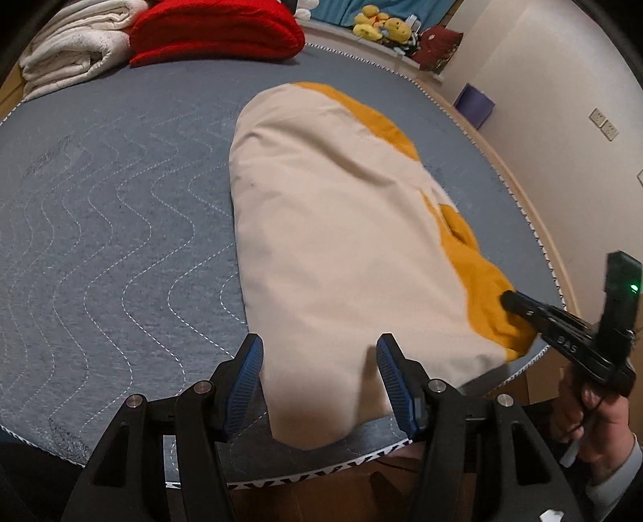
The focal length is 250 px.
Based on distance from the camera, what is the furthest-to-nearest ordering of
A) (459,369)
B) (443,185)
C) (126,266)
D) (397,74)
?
1. (397,74)
2. (443,185)
3. (126,266)
4. (459,369)

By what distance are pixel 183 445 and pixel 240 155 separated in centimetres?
24.0

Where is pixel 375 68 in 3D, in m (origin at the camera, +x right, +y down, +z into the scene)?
(0.289, -1.064, 0.953)

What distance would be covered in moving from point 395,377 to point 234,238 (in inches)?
8.57

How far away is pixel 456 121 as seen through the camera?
2.950 feet

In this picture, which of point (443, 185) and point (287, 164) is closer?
point (287, 164)

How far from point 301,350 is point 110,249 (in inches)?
9.22

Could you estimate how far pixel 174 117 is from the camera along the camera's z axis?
0.324 m

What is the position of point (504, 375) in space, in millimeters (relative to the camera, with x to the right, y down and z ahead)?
(304, 171, 299)

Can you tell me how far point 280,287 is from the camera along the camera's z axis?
164 mm

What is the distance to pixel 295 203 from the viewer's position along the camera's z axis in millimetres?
187

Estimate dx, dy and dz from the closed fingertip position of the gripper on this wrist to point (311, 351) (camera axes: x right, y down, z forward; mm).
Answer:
(-5, 12, 10)

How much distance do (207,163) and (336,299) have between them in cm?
26.9

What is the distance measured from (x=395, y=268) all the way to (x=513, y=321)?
6.20 inches

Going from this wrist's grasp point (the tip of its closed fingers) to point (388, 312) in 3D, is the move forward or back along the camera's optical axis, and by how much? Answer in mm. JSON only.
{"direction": "forward", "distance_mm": 36}

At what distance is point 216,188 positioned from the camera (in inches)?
10.86

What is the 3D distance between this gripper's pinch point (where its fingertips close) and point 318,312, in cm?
2.6

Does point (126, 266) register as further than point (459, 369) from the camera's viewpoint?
Yes

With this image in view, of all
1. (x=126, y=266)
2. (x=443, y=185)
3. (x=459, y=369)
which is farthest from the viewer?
(x=443, y=185)

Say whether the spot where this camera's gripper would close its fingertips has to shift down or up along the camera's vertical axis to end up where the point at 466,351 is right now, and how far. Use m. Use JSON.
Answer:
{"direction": "down", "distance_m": 0.029}

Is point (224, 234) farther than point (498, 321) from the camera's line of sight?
Yes

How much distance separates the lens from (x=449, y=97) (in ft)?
3.545

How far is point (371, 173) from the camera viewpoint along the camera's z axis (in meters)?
0.215

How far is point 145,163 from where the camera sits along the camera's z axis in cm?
25.9

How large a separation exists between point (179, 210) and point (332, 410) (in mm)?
255

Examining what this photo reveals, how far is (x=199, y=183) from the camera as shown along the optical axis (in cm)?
27.1

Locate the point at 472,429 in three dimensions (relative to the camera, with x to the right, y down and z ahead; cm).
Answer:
(5.4, 5.6, 6.2)
